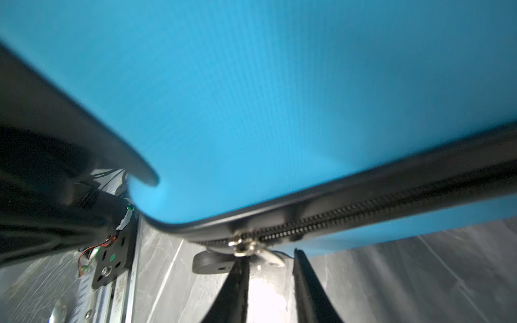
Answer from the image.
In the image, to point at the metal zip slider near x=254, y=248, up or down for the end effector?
up
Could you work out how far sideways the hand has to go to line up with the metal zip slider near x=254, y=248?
left by 0.6 cm
